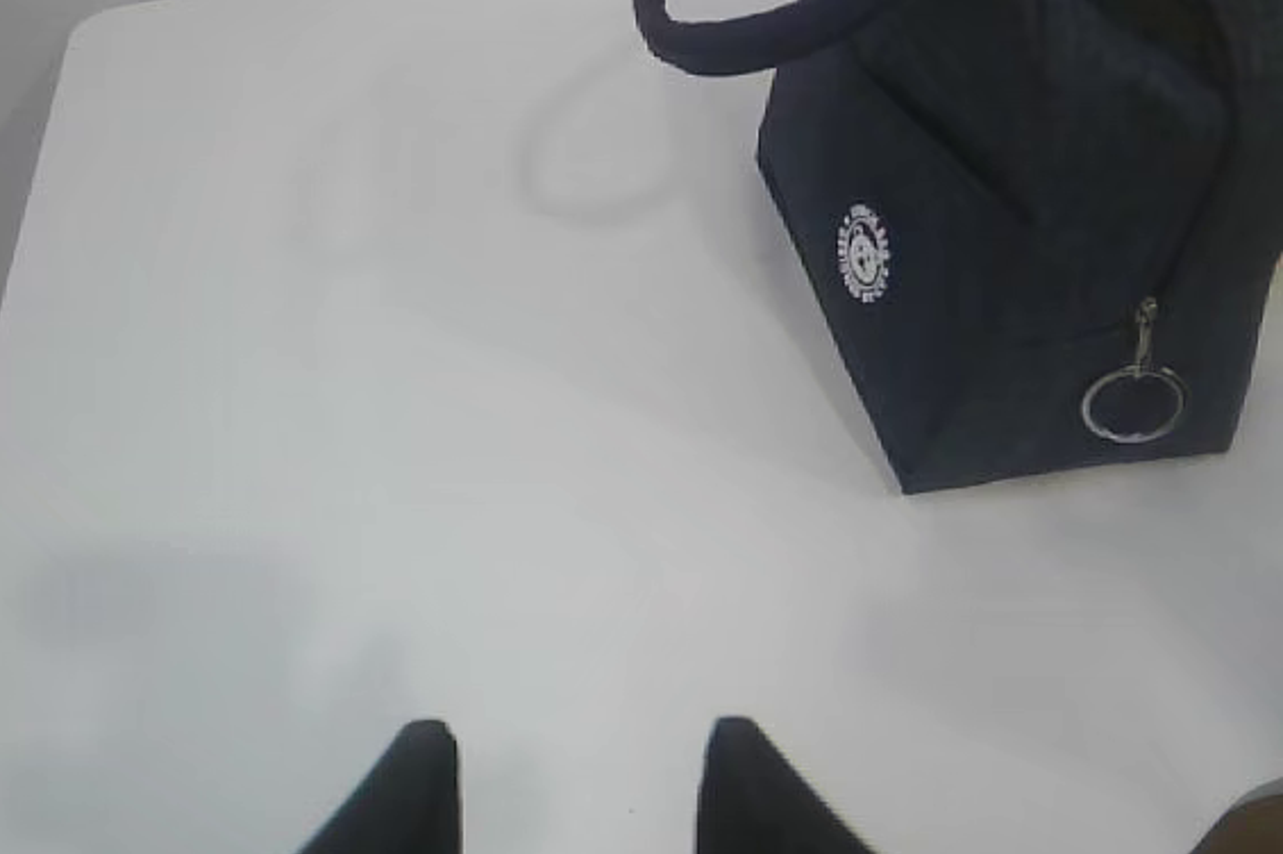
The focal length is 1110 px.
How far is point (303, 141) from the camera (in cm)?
54.2
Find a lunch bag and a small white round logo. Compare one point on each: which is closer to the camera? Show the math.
Lunch bag: pixel (988, 246), depth ≈ 31.3 cm
Small white round logo: pixel (866, 250), depth ≈ 37.1 cm
Depths: 31.3 < 37.1
Closer to the camera: lunch bag
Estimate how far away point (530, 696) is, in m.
0.363
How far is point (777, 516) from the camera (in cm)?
39.3
